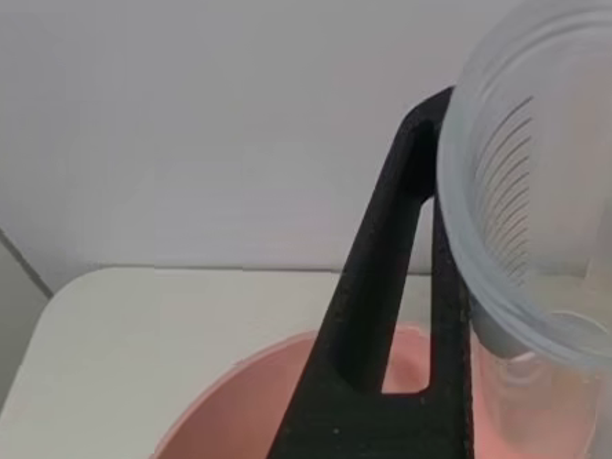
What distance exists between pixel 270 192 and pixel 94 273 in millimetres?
118

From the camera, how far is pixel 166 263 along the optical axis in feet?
1.443

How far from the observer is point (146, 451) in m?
0.399

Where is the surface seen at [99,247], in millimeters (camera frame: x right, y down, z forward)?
(-90, 7, 435)

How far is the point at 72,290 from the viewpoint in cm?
45.1

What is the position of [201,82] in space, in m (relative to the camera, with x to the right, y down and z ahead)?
(-0.035, -0.053, 0.326)

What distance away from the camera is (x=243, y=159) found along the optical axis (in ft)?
1.185

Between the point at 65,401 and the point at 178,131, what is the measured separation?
13.9 centimetres

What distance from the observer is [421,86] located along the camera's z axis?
308mm

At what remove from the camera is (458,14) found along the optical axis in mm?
277

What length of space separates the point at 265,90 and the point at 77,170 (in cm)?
10.0

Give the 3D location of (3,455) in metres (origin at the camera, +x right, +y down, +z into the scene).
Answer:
(-0.120, 0.092, 0.411)

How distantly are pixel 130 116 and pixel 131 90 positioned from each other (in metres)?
0.015

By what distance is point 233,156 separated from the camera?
1.182 ft

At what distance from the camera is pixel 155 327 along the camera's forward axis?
43.0cm

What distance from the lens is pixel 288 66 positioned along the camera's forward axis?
31.2 cm
